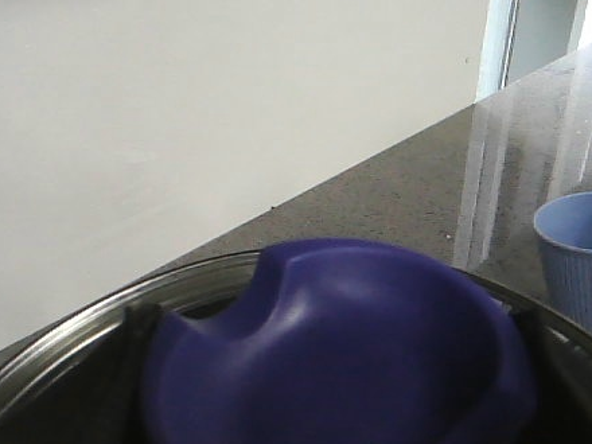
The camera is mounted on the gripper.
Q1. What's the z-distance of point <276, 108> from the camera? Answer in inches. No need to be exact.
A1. 23

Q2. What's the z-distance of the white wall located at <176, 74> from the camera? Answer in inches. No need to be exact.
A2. 19

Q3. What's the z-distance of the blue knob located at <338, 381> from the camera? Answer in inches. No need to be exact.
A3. 4

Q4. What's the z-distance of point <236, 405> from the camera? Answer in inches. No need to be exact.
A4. 4

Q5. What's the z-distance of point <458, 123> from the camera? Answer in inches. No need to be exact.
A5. 31

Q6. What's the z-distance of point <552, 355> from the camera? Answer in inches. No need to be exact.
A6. 4

